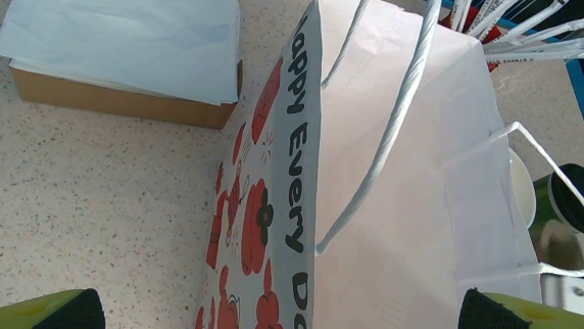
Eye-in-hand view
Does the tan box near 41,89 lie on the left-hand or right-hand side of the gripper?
left

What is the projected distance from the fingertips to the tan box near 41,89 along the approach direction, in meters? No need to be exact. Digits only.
0.29

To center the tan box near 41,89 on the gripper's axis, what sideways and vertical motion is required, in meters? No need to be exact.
left: 0.23 / down: 0.03

